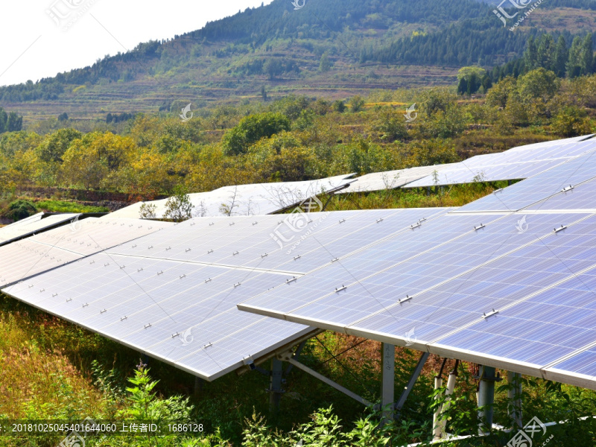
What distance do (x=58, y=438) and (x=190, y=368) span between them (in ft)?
9.09

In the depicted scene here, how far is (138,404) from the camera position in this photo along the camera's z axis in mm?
8256

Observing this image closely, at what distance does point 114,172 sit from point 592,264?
7033cm

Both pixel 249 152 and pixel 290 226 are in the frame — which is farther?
pixel 249 152

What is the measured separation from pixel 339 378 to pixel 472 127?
73.4 m

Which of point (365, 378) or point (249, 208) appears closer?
point (365, 378)

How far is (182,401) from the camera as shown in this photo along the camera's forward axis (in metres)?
10.5

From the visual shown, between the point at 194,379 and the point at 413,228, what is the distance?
5.87 m

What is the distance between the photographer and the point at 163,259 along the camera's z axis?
15.6 m

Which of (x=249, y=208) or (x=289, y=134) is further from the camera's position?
(x=289, y=134)

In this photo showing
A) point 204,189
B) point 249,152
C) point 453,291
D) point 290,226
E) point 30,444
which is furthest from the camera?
point 249,152

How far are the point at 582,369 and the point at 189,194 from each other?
103ft

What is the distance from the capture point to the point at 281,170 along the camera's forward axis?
54.4 metres

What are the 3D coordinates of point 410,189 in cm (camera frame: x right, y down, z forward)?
(481, -146, 2547)

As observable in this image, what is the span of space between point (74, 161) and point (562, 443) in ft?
252

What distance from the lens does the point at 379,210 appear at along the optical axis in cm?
1299

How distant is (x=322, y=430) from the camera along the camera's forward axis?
24.0 ft

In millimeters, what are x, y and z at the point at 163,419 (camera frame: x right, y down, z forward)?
(-1959, 2859, 8661)

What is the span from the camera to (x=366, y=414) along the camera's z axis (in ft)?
33.7

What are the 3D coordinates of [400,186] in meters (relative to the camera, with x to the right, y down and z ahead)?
(4.32, -1.55, 25.02)

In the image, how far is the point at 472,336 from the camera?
19.7 ft

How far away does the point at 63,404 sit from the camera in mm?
10487

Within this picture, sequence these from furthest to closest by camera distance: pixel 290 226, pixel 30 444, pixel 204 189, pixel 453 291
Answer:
pixel 204 189 → pixel 290 226 → pixel 30 444 → pixel 453 291
